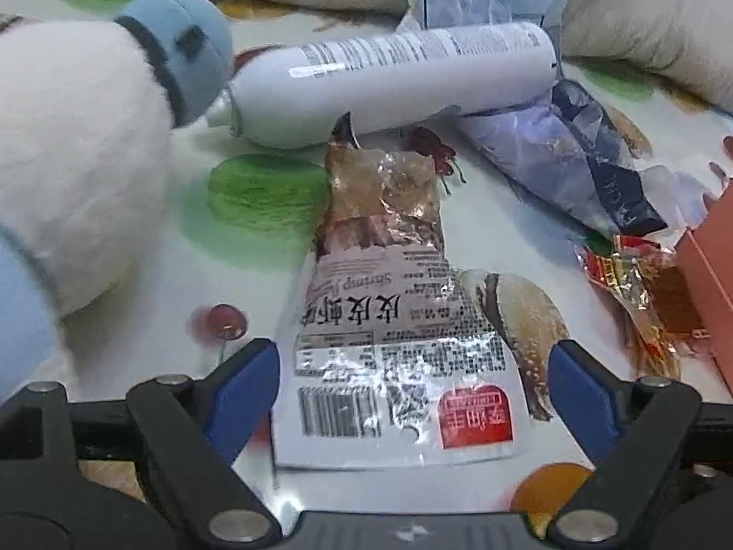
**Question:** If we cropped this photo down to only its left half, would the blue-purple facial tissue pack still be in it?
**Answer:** no

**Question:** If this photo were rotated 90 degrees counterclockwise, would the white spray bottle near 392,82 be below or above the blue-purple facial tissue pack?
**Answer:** below

